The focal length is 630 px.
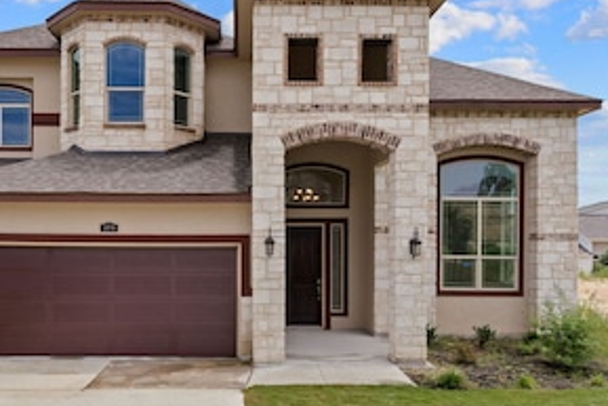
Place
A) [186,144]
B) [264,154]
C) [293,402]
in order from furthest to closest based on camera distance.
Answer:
[186,144], [264,154], [293,402]

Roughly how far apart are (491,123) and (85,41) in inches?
370

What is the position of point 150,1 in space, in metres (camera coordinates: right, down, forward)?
(-3.46, -4.50, 14.07)

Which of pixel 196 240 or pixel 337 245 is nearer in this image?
pixel 196 240

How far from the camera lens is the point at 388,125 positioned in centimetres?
1200

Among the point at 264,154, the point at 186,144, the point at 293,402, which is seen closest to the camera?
the point at 293,402

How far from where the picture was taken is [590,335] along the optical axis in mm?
14049

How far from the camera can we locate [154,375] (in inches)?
415

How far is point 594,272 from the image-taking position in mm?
49614

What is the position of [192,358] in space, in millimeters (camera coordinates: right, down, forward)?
(-2172, 3009, 11972)

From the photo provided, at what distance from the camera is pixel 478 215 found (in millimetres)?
15592

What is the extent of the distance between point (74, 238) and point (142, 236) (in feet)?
4.33

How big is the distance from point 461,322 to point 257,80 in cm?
767

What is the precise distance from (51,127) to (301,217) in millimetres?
6614

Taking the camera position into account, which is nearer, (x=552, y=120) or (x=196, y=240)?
(x=196, y=240)

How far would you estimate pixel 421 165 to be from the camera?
1198 cm

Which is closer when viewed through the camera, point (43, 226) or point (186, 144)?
point (43, 226)

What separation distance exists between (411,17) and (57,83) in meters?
8.72

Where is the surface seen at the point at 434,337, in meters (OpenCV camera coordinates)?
(2.83, 2.99, 14.30)

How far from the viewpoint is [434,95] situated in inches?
588

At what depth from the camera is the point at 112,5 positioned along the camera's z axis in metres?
13.9

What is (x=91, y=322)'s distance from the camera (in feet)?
39.4

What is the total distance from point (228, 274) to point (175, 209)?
1.63 meters
